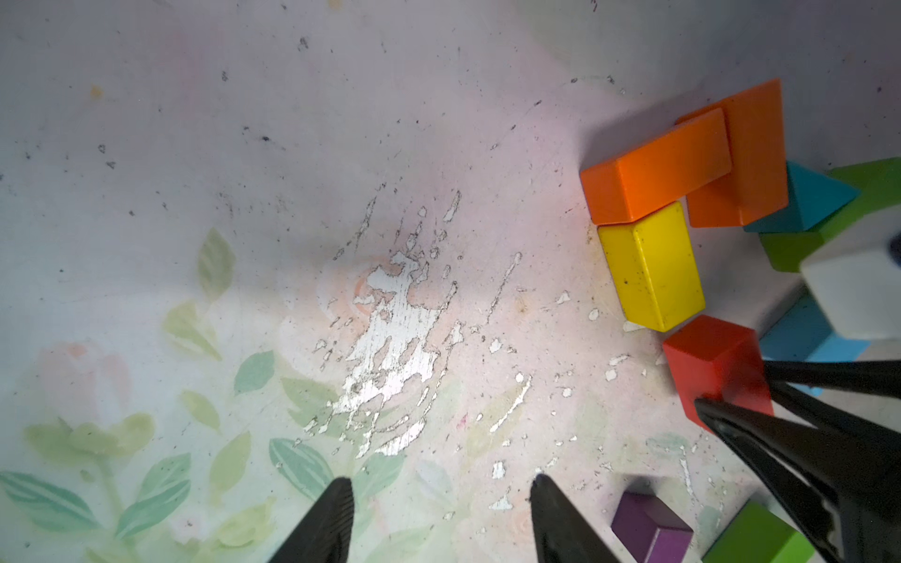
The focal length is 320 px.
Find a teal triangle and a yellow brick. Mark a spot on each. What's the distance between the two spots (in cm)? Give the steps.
Teal triangle: pixel (813, 194), depth ≈ 16.7 cm
Yellow brick: pixel (649, 264), depth ≈ 16.0 cm
Offset across the image ≈ 9.9 cm
Depth offset = 16.7 - 16.0 = 0.7 cm
Distance = sqrt(offset across the image^2 + depth offset^2) = sqrt(9.9^2 + 0.7^2) = 9.9 cm
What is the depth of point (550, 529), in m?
0.074
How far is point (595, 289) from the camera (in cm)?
18.7
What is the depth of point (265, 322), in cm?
16.0
